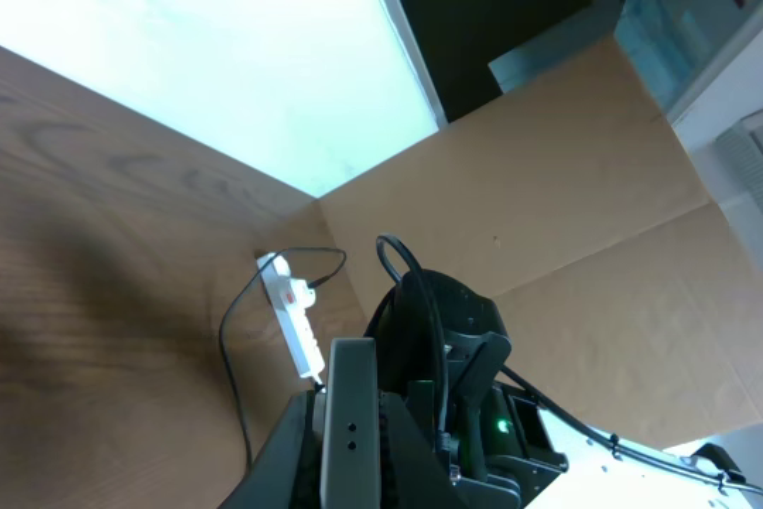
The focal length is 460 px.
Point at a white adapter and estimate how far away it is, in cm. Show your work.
Location: (288, 290)
Endpoints: (277, 256), (321, 371)
Apparent size = √((321 − 277)² + (371 − 256)²) = 123 px
Real size ≈ 20.4 cm
Distance = focal length × real size / apparent size = 460 × 20.4 / 123 = 76.3 cm
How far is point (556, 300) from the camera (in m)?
0.986
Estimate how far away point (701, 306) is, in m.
0.890
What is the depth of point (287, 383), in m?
0.683
